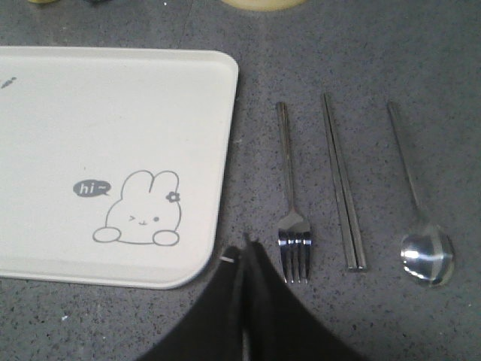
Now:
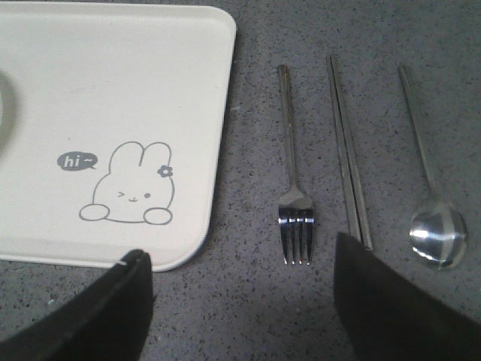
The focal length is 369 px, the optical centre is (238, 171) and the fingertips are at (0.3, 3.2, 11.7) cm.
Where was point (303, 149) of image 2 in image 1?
[300, 177]
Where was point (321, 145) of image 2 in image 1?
[317, 173]
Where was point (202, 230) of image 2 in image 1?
[207, 251]
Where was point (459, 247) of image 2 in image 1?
[448, 267]
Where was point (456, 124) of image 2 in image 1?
[441, 154]
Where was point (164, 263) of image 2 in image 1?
[172, 281]
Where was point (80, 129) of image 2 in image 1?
[95, 159]
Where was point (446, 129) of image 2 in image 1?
[432, 159]
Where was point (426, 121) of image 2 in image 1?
[414, 152]
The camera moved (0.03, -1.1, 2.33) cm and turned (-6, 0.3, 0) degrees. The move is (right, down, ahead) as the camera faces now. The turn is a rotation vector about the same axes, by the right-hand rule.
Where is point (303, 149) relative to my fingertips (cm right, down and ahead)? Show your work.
Same point in image 1: (300, 177)
Lens distortion: small
Without the rotation = (300, 177) rotated by (6, -0.3, 0) degrees = (298, 138)
Parallax in y = 138 − 149 = -11 px
Pixels from centre = 138 − 171 = -33 px
Depth = (focal length × move down − pixels from centre × move ahead) ÷ parallax = (369 × (-1.1) − (-33) × 2.33) ÷ (-11) = (-405.9 − (-76.89)) ÷ (-11) = -329.01 ÷ (-11) = 29.9 cm
Right of the camera = (x − centre x) × depth ÷ focal length = (303 − 238) × 29.9 ÷ 369 = 5.3 cm
Down from the camera = (y − centre y) × depth ÷ focal length = (149 − 171) × 29.9 ÷ 369 = -1.8 cm
Offset = (right, down, depth) − fingertips = (5.3, -1.8, 29.9) − (0.3, 3.2, 11.7) = (5.0, -5.0, 18.2) cm
Is that point where the fingertips would close? no
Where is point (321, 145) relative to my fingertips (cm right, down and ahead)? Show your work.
Same point in image 1: (317, 173)
Lens distortion: small
Without the rotation = (317, 173) rotated by (6, -0.3, 0) degrees = (315, 134)
Parallax in y = 134 − 145 = -11 px
Pixels from centre = 134 − 171 = -37 px
Depth = (focal length × move down − pixels from centre × move ahead) ÷ parallax = (369 × (-1.1) − (-37) × 2.33) ÷ (-11) = (-405.9 − (-86.21)) ÷ (-11) = -319.69 ÷ (-11) = 29.1 cm
Right of the camera = (x − centre x) × depth ÷ focal length = (321 − 238) × 29.1 ÷ 369 = 6.5 cm
Down from the camera = (y − centre y) × depth ÷ focal length = (145 − 171) × 29.1 ÷ 369 = -2.1 cm
Offset = (right, down, depth) − fingertips = (6.5, -2.1, 29.1) − (0.3, 3.2, 11.7) = (6.2, -5.3, 17.4) cm
Is that point where the fingertips would close? no
